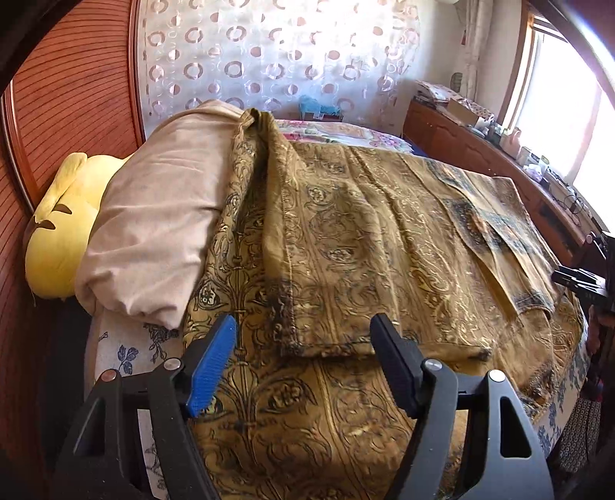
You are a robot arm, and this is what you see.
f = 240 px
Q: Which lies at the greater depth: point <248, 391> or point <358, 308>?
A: Point <358, 308>
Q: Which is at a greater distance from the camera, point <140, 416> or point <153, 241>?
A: Point <153, 241>
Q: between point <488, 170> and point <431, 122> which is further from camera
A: Point <431, 122>
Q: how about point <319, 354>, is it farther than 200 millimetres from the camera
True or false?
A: False
